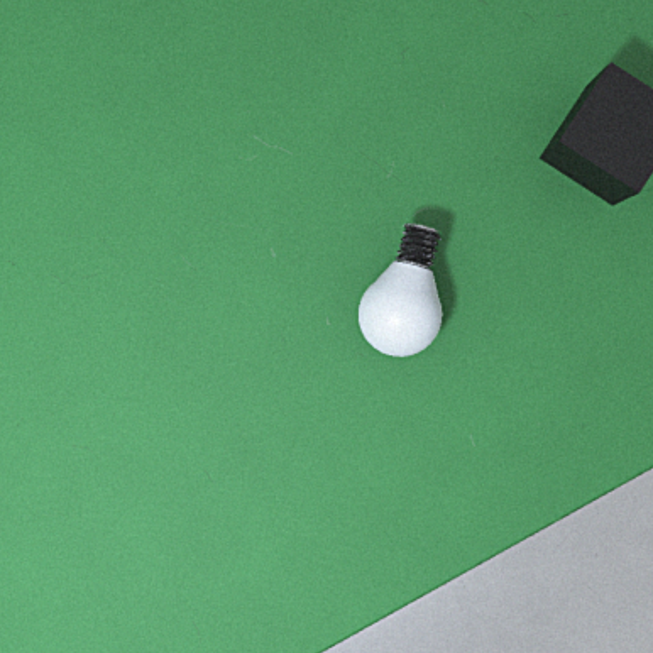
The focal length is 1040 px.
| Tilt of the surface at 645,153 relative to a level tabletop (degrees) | 0 |
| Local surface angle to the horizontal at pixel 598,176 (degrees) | 89 |
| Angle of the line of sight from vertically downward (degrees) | 1 |
